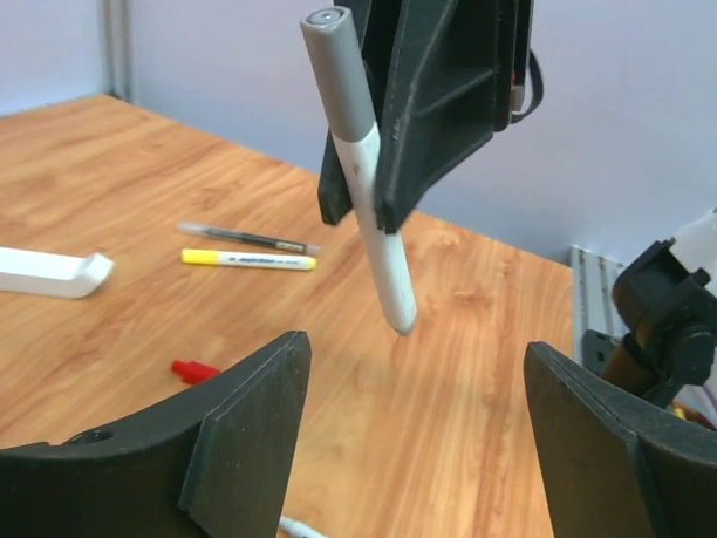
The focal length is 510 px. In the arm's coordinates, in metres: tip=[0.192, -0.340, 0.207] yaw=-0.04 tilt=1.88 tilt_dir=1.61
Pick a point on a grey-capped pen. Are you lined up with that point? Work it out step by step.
Grey-capped pen: pixel (362, 154)
Where the gripper would land if lowered straight down: below the image
Offset right in the image ≈ -0.027 m
Offset up in the image ≈ 0.019 m
Image right, in the arm's axes = (cos(yaw), sin(yaw)) = (cos(-0.04), sin(-0.04)) = (0.999, -0.040)
Image up, in the arm's axes = (-sin(yaw), cos(yaw)) = (0.040, 0.999)
Move = offset right × image right + offset up × image up = -0.027 × (0.999, -0.040) + 0.019 × (0.040, 0.999) = (-0.026, 0.020) m
Goal = tip + move = (0.192, -0.340) + (-0.026, 0.020) = (0.166, -0.320) m
Distance to move = √((-0.026)² + 0.020²) = 0.033 m
Lined up (within 0.02 m)? 0.033 ≥ 0.02, so no
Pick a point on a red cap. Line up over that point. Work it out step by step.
Red cap: pixel (190, 370)
Where the gripper would land if lowered straight down: below the image
Offset right in the image ≈ -0.125 m
Offset up in the image ≈ 0.150 m
Image right, in the arm's axes = (cos(yaw), sin(yaw)) = (cos(-0.04), sin(-0.04)) = (0.999, -0.040)
Image up, in the arm's axes = (-sin(yaw), cos(yaw)) = (0.040, 0.999)
Move = offset right × image right + offset up × image up = -0.125 × (0.999, -0.040) + 0.150 × (0.040, 0.999) = (-0.119, 0.155) m
Goal = tip + move = (0.192, -0.340) + (-0.119, 0.155) = (0.073, -0.185) m
Distance to move = √((-0.119)² + 0.155²) = 0.195 m
Lined up before the move (within 0.02 m)? 0.195 ≥ 0.02, so no
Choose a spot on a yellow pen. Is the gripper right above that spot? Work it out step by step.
Yellow pen: pixel (247, 258)
Where the gripper would land if lowered straight down: below the image
Offset right in the image ≈ -0.130 m
Offset up in the image ≈ 0.300 m
Image right, in the arm's axes = (cos(yaw), sin(yaw)) = (cos(-0.04), sin(-0.04)) = (0.999, -0.040)
Image up, in the arm's axes = (-sin(yaw), cos(yaw)) = (0.040, 0.999)
Move = offset right × image right + offset up × image up = -0.130 × (0.999, -0.040) + 0.300 × (0.040, 0.999) = (-0.118, 0.305) m
Goal = tip + move = (0.192, -0.340) + (-0.118, 0.305) = (0.074, -0.035) m
Distance to move = √((-0.118)² + 0.305²) = 0.327 m
Lined up (within 0.02 m)? 0.327 ≥ 0.02, so no
